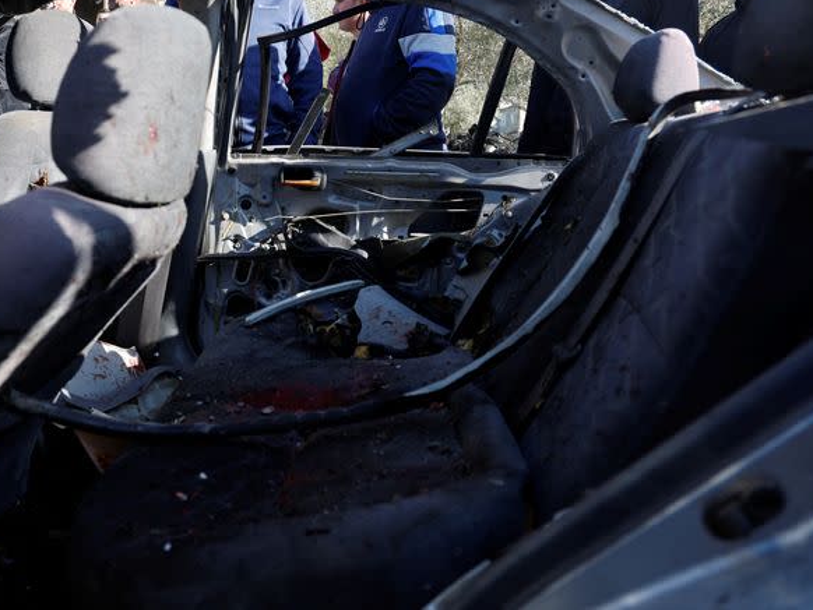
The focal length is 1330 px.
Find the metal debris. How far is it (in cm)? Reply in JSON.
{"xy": [301, 300], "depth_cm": 259.7}
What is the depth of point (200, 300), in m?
2.927
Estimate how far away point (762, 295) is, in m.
1.662
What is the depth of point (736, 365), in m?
1.677
